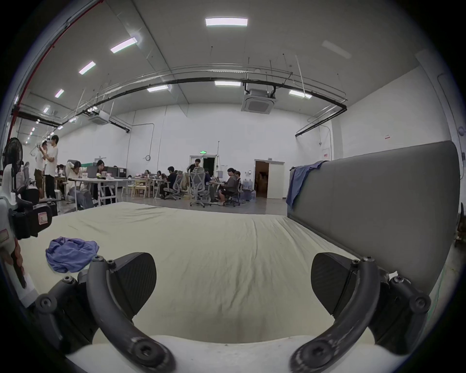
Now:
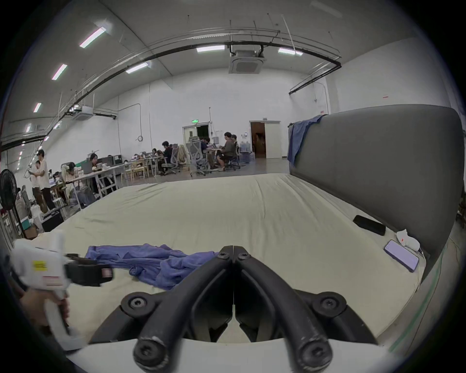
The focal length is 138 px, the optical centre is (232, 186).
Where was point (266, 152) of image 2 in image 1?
[267, 192]
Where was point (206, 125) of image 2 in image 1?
[213, 158]
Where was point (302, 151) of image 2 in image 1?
[301, 196]
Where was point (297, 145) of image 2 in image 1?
[297, 189]
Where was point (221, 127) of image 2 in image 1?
[227, 162]
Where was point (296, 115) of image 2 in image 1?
[300, 158]
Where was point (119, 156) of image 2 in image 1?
[124, 170]
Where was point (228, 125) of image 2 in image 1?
[233, 160]
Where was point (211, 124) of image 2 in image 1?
[217, 157]
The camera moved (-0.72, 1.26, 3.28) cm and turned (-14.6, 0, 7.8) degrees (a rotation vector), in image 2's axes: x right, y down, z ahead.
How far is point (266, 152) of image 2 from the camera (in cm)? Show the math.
Match in image 1: (267, 192)
Lens distortion: small
With the camera's turn undone = (267, 192) rotated by (14.6, 0, -7.8) degrees = (266, 151)
Shift in y = 151 - 152 = -1 px, too small to triangulate
Depth by eye ≈ 710.6 cm
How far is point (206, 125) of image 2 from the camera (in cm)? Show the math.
Match in image 1: (213, 158)
Lens distortion: small
With the camera's turn undone = (213, 158) rotated by (14.6, 0, -7.8) degrees = (205, 122)
Shift in y = 122 - 125 = -3 px, too small to triangulate
Depth by eye ≈ 654.9 cm
